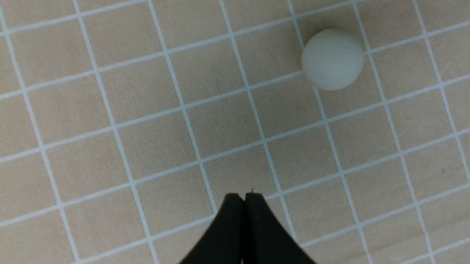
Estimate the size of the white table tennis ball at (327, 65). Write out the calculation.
Physical span ≈ 3.8 cm
Edges: (313, 83), (352, 35)
Span in the image = √((352 − 313)² + (83 − 35)²) = 62 px
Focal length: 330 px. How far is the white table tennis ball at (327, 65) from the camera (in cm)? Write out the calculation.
Depth = focal length × physical span ÷ span in the image = 330 × 3.8 ÷ 62 = 20.2 cm
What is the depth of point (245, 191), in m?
0.231
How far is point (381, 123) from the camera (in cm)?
24.7
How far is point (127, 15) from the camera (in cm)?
22.9
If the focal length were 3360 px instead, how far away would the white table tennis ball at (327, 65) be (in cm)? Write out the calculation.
Depth = focal length × physical span ÷ span in the image = 3360 × 3.8 ÷ 62 = 205.9 cm
